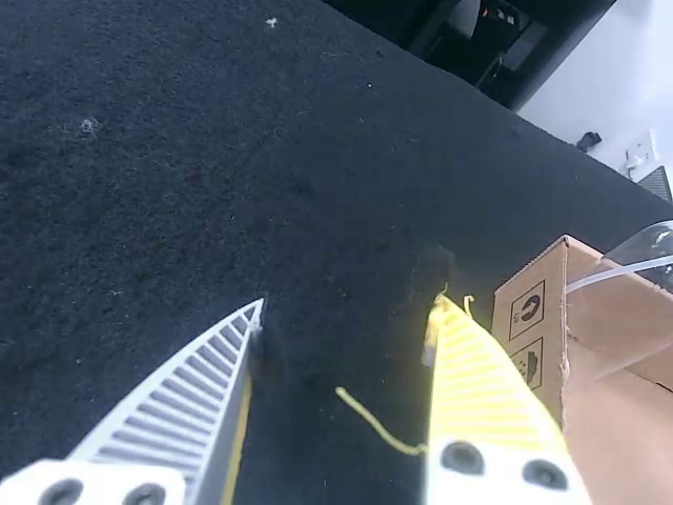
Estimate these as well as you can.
Say the depth of the surface at column 41, row 166. Answer in cm. No need to be exact. Don't use digits. Answer: twenty centimetres
Along the viewing direction, how far away is the surface at column 645, row 405 in cm? No need to be exact. Don't use digits. Answer: twenty-four centimetres
Which sits further from the lens, the surface at column 88, row 471 or the surface at column 224, row 52? Answer: the surface at column 224, row 52
If you stretched a string from the surface at column 645, row 405 straight to the surface at column 381, row 132, how long would it be in cm? No need to be exact. Don't use digits. Answer: twenty centimetres
